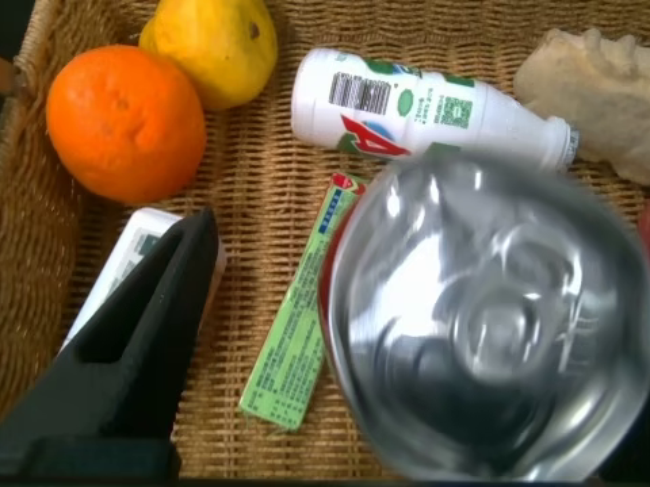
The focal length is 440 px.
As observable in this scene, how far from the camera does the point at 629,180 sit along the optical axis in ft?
0.828

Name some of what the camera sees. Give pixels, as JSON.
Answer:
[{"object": "red soda can", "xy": [488, 318]}]

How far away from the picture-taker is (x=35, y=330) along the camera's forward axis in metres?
0.205

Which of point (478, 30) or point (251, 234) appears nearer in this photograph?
point (251, 234)

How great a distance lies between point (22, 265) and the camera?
20.0 cm

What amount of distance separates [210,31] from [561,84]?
0.599 feet

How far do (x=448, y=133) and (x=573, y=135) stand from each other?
67 mm

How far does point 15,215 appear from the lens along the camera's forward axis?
0.197m

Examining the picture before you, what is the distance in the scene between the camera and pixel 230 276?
0.238 m

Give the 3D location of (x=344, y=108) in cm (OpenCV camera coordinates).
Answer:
(1.0, -6.7, 22.0)

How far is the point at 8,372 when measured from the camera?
0.621 ft

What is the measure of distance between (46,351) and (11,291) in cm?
3.8

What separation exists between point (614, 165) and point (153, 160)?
24.9 centimetres

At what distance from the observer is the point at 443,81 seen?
0.221 m

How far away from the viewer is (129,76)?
19.5 centimetres

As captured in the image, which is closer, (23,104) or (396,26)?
(23,104)

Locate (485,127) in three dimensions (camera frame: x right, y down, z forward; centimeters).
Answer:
(8.0, -5.8, 21.7)

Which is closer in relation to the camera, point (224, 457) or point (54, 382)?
point (54, 382)
